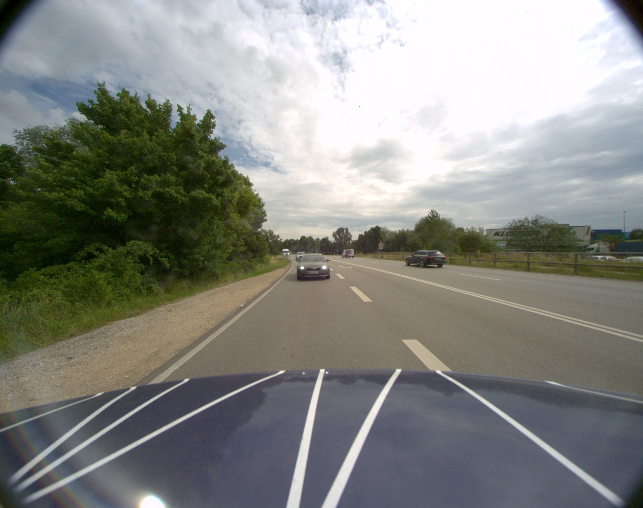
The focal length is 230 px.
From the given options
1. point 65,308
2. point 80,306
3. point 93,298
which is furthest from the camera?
point 93,298

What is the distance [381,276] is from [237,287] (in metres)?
8.59

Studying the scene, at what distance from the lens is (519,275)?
13.0m

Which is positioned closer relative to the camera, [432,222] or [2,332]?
[2,332]

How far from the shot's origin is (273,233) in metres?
55.3

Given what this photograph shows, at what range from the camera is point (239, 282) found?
1482 cm

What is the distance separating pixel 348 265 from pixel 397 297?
1758 centimetres

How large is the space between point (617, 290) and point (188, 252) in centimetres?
1791

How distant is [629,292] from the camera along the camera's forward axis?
770 centimetres

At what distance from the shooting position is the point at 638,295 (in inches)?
284

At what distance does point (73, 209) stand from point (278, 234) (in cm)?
4851

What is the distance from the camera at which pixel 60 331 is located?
5.50 m

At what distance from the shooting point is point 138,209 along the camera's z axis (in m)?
9.84

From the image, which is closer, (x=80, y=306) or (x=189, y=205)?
(x=80, y=306)

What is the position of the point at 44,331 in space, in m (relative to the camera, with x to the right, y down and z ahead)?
(-6.34, 1.71, 5.15)

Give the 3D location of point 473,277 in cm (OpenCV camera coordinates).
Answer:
(855, 116, 1278)

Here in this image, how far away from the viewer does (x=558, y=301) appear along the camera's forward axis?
6.70m

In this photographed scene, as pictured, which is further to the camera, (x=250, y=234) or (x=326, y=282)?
(x=250, y=234)

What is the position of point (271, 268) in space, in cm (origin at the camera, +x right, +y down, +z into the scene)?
(-527, 124, 2305)

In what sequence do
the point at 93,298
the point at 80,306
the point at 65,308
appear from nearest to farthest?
the point at 65,308, the point at 80,306, the point at 93,298

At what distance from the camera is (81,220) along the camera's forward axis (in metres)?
9.91

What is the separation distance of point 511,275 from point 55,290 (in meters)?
19.7

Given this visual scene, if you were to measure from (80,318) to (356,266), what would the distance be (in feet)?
66.6
